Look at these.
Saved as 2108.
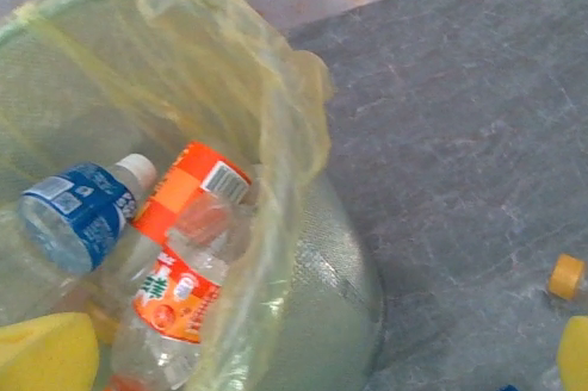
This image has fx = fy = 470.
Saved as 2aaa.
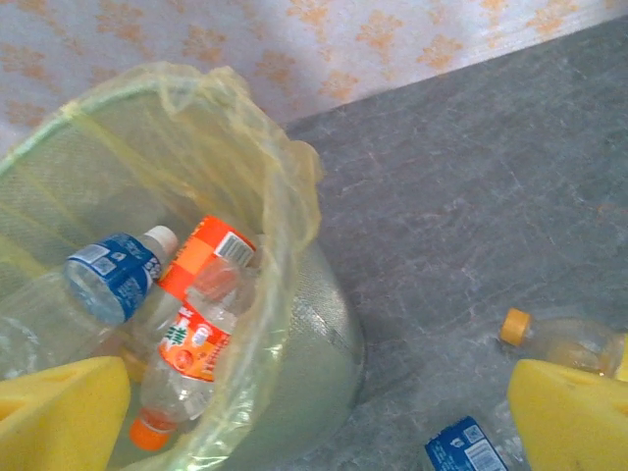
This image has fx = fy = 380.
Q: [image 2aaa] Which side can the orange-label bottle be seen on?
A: left
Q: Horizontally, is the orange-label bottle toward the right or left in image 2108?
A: left
